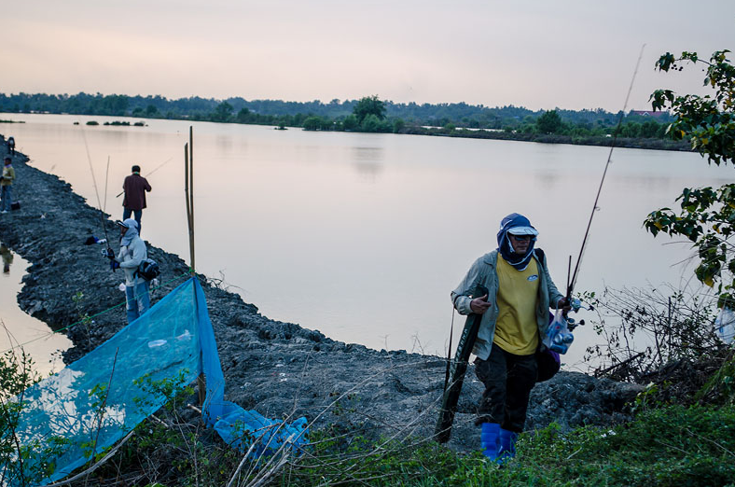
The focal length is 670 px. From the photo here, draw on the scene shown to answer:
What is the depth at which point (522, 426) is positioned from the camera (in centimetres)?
489

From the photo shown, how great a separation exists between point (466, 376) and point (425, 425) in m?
1.81

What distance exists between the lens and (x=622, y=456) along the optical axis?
3.96 meters

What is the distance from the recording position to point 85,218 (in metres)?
18.3

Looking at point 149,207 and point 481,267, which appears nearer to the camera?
point 481,267

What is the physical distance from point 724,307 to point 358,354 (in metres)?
3.94

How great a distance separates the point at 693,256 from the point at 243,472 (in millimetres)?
4447

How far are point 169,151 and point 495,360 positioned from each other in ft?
140

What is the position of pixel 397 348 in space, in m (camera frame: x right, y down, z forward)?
(0.43, 1.48, 9.37)

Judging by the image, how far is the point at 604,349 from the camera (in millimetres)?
8886

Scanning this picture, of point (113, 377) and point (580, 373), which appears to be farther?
point (580, 373)

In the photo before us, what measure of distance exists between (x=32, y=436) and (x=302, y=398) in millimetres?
2203

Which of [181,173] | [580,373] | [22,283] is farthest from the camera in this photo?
[181,173]

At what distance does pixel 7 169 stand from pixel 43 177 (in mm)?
10320

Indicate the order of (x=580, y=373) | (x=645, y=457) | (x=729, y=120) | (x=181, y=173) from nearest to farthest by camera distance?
(x=645, y=457) → (x=729, y=120) → (x=580, y=373) → (x=181, y=173)

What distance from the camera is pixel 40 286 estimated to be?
11.7m

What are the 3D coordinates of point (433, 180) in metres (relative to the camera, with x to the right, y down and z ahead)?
(3.13, -2.99, 31.62)

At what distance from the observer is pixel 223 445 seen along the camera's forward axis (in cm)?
507

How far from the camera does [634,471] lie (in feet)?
11.7

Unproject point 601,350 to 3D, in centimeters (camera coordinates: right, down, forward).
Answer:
(315, 144, 897)

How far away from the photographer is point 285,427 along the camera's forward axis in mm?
4845

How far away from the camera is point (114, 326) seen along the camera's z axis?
31.2 feet

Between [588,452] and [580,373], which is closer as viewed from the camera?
[588,452]
